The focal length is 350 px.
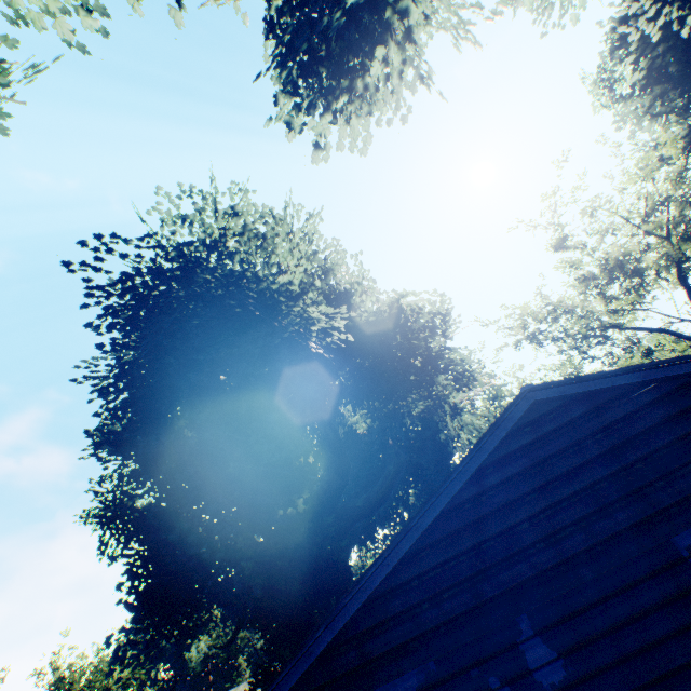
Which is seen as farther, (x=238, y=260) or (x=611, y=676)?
(x=238, y=260)

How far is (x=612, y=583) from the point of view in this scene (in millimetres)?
4141

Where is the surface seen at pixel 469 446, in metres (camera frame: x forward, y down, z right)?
(23.69, 6.92, 8.48)

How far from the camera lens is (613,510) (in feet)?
14.8

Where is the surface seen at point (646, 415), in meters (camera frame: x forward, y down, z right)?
(4.93, 0.99, 4.29)

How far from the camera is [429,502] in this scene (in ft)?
15.5

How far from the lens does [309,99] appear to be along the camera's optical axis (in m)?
8.01

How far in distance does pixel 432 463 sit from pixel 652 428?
66.3 feet

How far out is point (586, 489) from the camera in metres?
4.71

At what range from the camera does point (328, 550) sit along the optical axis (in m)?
16.3

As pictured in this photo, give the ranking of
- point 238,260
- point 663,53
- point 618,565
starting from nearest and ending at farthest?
point 618,565
point 238,260
point 663,53

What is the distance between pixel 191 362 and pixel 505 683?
13519 mm

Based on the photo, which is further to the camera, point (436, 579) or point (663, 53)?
point (663, 53)

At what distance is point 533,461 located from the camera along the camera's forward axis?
5105 mm

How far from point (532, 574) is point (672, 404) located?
310 centimetres

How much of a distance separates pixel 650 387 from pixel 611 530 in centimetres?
219

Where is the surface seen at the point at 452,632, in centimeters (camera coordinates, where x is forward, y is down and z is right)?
(440, 365, 137)

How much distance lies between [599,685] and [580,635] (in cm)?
42

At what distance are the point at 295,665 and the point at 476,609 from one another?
7.89 ft

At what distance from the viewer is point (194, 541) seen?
62.2 ft

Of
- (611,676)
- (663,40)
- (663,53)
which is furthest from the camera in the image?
(663,53)

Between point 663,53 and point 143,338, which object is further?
point 663,53

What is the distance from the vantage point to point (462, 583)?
463 cm
